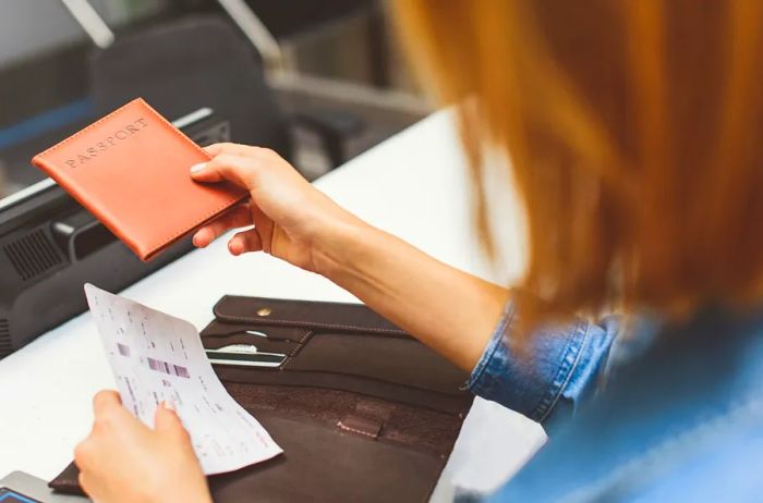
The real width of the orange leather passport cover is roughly 8 cm.
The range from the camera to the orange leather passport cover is 83 cm.
